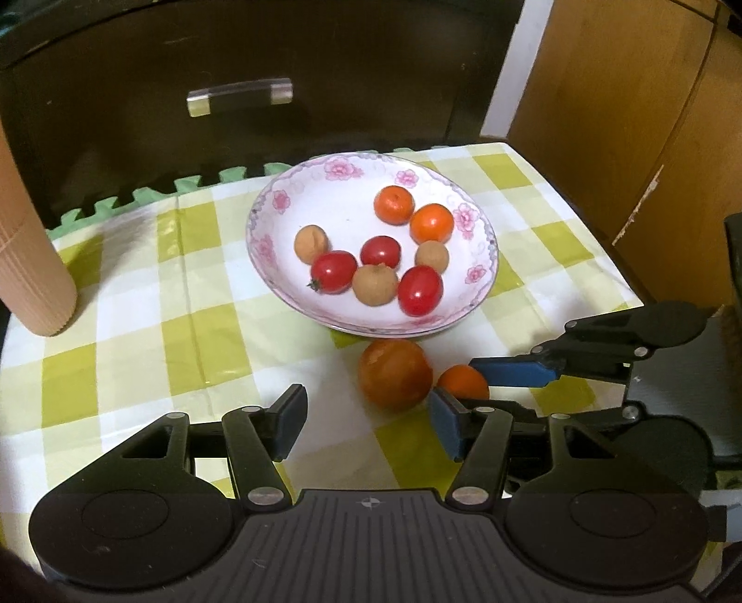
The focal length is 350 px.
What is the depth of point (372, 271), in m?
0.22
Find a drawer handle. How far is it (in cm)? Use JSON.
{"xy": [239, 94], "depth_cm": 23.4}
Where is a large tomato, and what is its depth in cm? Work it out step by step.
Pixel: (394, 373)
Edges: (357, 376), (433, 376)
Span in the image = 433 - 357 = 76 px
True span ≈ 4.3 cm
Distance = focal length × true span / span in the image = 350 × 4.3 / 76 = 19.8 cm
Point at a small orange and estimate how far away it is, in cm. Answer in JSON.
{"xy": [458, 380], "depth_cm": 19.1}
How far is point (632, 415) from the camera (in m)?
0.10
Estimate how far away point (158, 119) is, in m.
0.23
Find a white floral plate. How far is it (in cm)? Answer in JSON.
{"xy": [264, 208], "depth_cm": 24.2}
